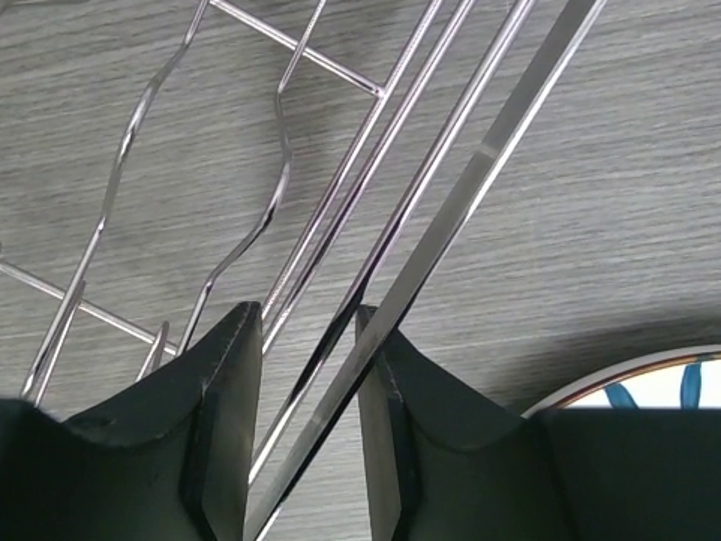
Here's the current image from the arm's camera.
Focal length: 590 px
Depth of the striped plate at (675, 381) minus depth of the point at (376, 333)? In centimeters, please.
around 10.3 centimetres

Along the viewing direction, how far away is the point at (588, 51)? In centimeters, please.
around 18.9 centimetres

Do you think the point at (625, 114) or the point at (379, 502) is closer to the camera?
the point at (379, 502)

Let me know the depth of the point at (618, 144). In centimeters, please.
around 20.0 centimetres

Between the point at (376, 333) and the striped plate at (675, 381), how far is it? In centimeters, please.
around 15.4 centimetres

